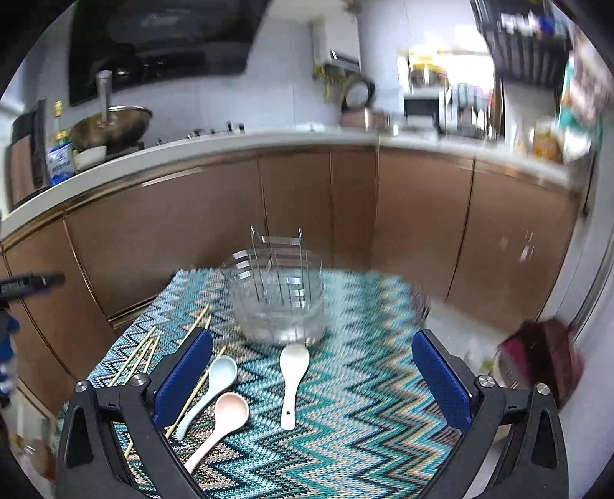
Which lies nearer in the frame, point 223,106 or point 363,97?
point 223,106

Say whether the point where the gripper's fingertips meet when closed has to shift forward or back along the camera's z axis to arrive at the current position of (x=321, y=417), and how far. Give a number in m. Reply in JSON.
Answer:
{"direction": "forward", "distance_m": 0.124}

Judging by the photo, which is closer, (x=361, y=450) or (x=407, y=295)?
(x=361, y=450)

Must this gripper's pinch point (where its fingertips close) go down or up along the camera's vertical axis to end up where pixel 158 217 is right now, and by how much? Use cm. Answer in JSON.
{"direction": "up", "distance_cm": 14.8}

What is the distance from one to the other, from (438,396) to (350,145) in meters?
0.937

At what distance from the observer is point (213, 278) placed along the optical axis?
1.805ft

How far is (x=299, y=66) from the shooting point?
1096 mm

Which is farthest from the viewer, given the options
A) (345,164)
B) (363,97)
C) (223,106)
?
(363,97)

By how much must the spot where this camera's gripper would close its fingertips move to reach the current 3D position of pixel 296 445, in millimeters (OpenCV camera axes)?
(-20, 182, 90)

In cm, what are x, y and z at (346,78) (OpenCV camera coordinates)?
(23.5, -125.9, 126.3)

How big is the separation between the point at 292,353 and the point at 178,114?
3.728 feet

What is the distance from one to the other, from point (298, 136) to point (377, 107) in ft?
3.615

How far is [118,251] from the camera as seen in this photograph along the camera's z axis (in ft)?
1.459

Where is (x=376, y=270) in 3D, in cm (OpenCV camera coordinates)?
(34.6, 4.9, 124.9)

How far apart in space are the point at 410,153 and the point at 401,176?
11.6 centimetres

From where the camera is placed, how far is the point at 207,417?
0.246 meters

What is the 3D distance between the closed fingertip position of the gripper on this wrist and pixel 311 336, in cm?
23.5

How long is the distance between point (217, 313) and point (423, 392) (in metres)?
0.393

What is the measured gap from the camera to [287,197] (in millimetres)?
753

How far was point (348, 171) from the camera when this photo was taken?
0.896m

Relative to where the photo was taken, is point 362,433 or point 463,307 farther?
point 463,307

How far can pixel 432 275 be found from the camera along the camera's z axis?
99.0 cm

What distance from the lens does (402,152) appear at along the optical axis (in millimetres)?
883

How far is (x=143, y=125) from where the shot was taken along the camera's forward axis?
533 millimetres

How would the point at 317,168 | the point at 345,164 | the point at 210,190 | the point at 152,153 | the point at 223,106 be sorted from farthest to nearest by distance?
the point at 223,106
the point at 345,164
the point at 317,168
the point at 210,190
the point at 152,153

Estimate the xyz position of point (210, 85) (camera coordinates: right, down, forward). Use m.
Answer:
(-0.506, -0.878, 0.852)

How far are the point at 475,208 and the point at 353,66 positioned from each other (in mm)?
1238
